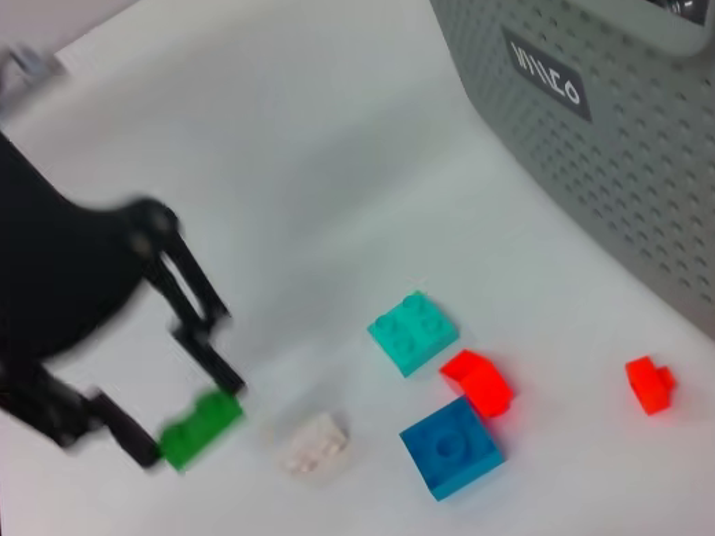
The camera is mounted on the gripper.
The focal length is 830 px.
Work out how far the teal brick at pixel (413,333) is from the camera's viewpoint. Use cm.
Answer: 38cm.
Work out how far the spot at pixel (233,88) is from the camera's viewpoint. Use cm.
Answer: 59cm.
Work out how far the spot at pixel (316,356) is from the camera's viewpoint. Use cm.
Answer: 41cm.
